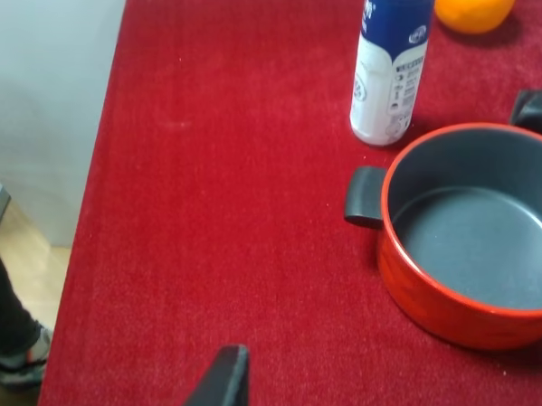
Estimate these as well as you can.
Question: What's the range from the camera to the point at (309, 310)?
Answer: approx. 362 mm

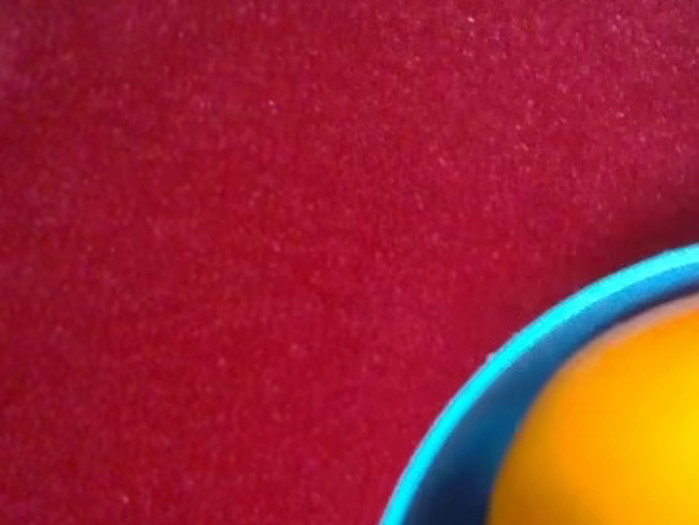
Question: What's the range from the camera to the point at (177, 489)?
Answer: approx. 205 mm

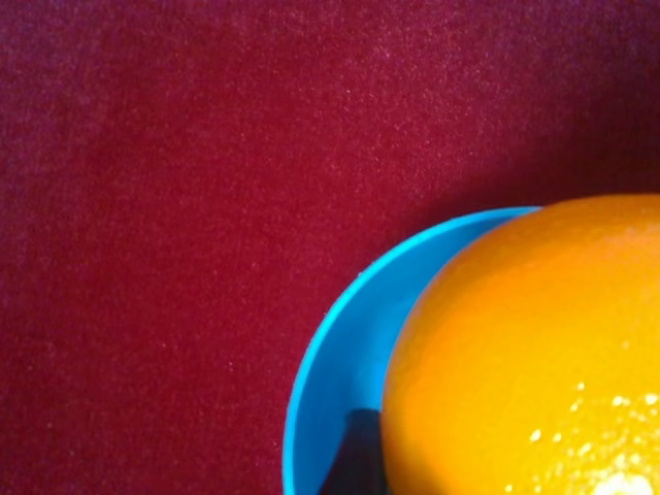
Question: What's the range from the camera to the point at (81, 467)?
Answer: approx. 202 mm

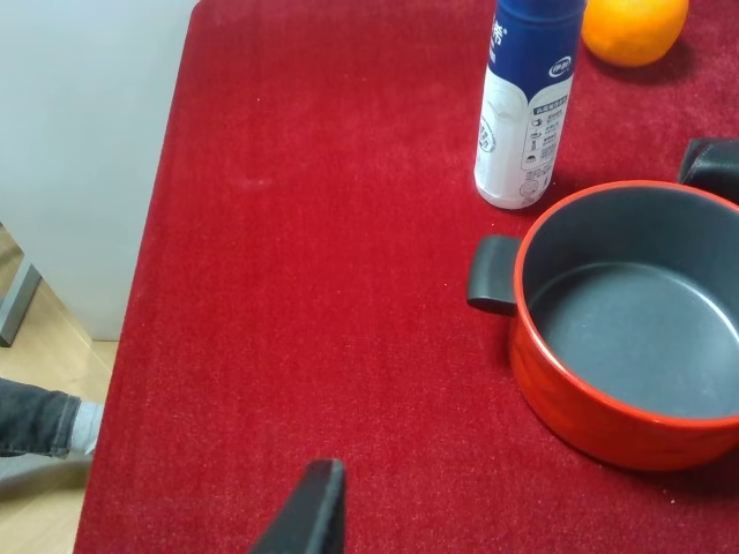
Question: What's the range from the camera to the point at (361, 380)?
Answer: approx. 378 mm

